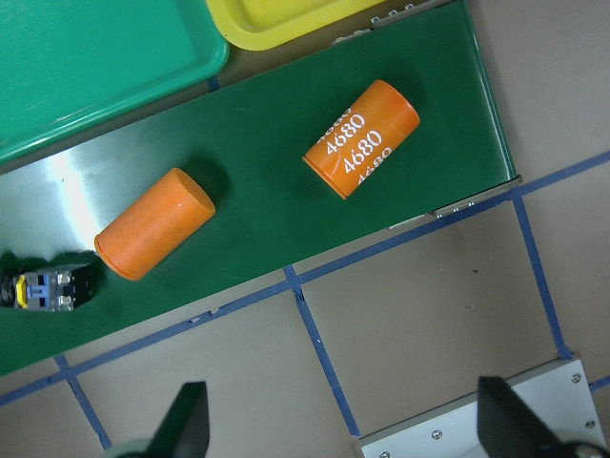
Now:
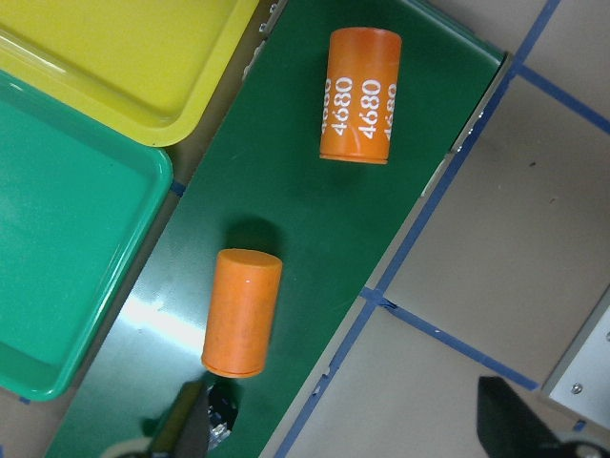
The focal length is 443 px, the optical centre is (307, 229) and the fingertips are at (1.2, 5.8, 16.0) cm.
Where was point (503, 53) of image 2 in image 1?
[517, 175]
